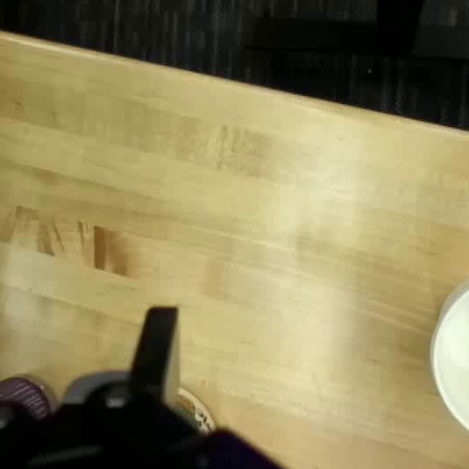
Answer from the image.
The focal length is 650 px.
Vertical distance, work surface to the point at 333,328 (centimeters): 0.0
